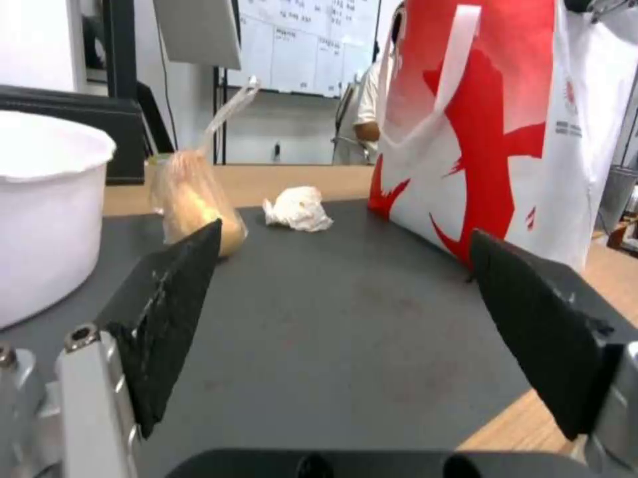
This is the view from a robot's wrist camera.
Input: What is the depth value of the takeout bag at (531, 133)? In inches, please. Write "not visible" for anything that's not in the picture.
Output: 13.8 inches
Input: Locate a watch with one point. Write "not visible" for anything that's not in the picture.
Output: not visible
